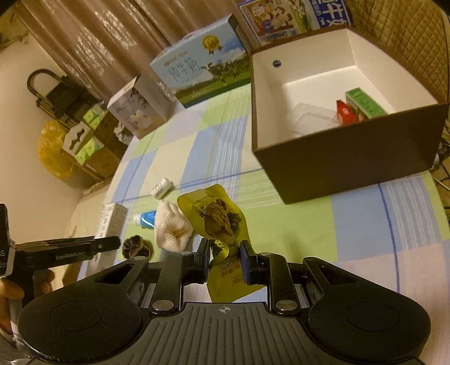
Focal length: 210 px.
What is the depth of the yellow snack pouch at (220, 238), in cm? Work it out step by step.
Actual size ≈ 8.2 cm
Edges: (203, 189), (241, 297)
Apparent size = sqrt((241 - 203)^2 + (297 - 189)^2) = 114 px
Depth = focal length * actual size / apparent size = 210 * 8.2 / 114 = 15.1 cm
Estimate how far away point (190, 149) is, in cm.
50.6
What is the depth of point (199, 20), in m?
1.069
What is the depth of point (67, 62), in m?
1.270
